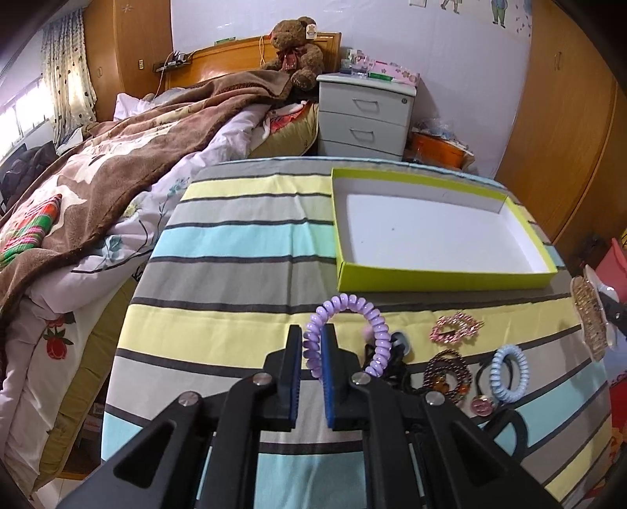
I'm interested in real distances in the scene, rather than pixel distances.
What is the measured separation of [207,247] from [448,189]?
0.999ft

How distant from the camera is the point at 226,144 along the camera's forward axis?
520 millimetres

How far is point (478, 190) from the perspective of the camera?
26.9 centimetres

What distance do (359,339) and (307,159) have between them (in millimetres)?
289

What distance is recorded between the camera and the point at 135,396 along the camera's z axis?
0.129 metres

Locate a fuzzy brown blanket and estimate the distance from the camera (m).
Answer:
(118, 157), 0.485 m

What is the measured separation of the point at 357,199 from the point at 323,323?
0.194 metres

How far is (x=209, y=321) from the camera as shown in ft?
0.573

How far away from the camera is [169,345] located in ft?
0.523

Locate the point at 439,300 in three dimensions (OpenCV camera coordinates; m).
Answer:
(0.114, 0.027, 0.191)

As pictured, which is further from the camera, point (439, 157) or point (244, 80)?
point (439, 157)

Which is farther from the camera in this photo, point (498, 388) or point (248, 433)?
point (498, 388)

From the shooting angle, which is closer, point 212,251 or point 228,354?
point 228,354

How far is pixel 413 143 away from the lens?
39.83 inches

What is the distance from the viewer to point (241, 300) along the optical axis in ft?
0.619

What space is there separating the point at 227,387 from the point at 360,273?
12.5 centimetres

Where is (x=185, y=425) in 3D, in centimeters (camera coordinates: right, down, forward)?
(-3.3, 4.2, 4.8)

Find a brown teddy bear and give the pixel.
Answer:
(295, 47)

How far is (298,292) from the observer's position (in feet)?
0.638
